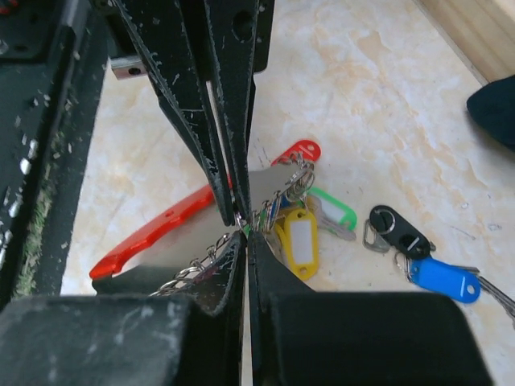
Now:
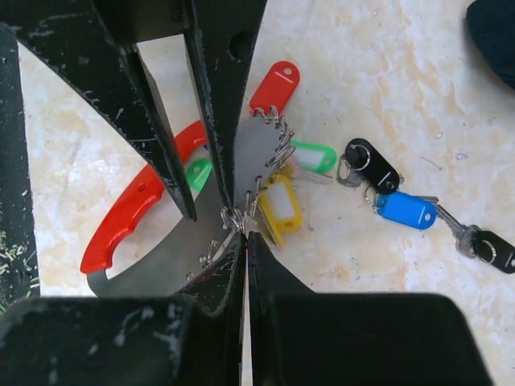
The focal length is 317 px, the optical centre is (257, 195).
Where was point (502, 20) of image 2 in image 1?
[498, 105]
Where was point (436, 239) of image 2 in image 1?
[487, 317]
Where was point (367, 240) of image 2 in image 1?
hidden
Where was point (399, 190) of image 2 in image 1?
[432, 257]
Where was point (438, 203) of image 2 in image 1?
[479, 274]
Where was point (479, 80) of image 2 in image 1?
[494, 158]
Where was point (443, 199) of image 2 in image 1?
[485, 271]
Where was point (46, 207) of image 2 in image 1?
[79, 255]
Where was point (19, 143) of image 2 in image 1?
[72, 202]
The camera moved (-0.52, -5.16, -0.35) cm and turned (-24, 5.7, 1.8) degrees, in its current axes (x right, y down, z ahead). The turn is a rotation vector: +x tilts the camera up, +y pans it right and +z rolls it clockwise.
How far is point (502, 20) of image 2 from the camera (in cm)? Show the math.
Same point in image 1: (498, 105)
Lens distortion: small
Without the rotation = (498, 105) rotated by (24, -5.7, -1.8) degrees = (496, -63)
Disparity in y = -63 - 20 = -83 px
Pixels from centre = -63 - 195 = -258 px
Depth = (focal length * move down - pixels from centre * move ahead) / disparity = (317 * (-5.16) - (-258) * (-0.35)) / (-83) = (-1635.72 - 90.3) / (-83) = -1726.02 / (-83) = 20.8 cm
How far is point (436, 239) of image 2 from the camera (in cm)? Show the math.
Same point in image 1: (487, 317)
Lens distortion: small
Without the rotation = (487, 317) rotated by (24, -5.7, -1.8) degrees = (432, 170)
Disparity in y = 170 - 239 = -69 px
Pixels from centre = 170 - 195 = -25 px
Depth = (focal length * move down - pixels from centre * move ahead) / disparity = (317 * (-5.16) - (-25) * (-0.35)) / (-69) = (-1635.72 - 8.75) / (-69) = -1644.47 / (-69) = 23.8 cm
